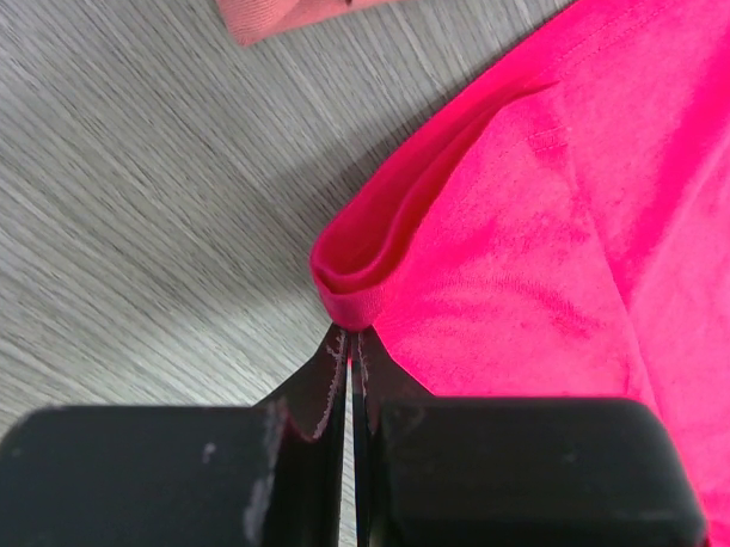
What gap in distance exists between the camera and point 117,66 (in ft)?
0.384

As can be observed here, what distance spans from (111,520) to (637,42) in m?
0.212

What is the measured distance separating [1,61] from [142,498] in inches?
4.83

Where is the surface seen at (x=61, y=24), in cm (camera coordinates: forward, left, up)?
(11.0, 7.2, 5.9)

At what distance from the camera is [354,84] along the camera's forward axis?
143mm

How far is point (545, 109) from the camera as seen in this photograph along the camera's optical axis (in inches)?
6.50

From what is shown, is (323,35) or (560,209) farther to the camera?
(560,209)

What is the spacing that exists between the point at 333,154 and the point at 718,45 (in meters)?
0.165

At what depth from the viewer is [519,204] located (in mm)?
173

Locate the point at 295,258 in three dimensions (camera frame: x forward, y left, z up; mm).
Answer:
(156, 23, 5)

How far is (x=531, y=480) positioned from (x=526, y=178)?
155 mm

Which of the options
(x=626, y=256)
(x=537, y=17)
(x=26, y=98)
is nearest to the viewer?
(x=26, y=98)

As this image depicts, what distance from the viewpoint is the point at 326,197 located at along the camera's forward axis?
153mm

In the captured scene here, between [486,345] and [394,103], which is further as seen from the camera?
[486,345]

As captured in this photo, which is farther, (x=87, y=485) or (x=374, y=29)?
(x=374, y=29)

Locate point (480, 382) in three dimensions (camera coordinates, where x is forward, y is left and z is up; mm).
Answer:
(191, -47, -44)

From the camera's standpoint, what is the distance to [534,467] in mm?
32

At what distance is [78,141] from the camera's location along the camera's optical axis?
11.9 cm

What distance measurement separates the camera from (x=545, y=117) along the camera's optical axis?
16.6cm

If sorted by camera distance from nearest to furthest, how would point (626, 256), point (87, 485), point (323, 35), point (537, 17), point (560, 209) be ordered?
point (87, 485)
point (323, 35)
point (537, 17)
point (560, 209)
point (626, 256)

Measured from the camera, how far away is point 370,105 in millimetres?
147

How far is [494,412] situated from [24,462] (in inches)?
1.28

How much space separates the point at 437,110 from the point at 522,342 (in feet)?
0.324
